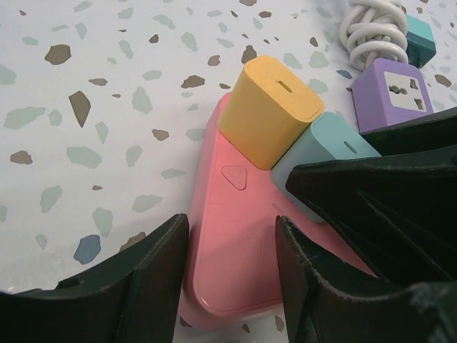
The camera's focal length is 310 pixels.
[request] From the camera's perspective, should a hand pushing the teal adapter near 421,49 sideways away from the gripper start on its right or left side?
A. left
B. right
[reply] A
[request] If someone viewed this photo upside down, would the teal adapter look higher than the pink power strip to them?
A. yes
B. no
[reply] B
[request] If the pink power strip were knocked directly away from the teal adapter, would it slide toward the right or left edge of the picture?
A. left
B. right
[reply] A
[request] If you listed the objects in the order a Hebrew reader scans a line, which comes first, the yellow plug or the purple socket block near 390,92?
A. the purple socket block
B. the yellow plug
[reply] A
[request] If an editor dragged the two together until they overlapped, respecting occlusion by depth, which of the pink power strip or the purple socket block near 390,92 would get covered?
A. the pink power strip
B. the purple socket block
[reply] B
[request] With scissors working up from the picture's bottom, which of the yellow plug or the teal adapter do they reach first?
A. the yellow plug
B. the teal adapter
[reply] A
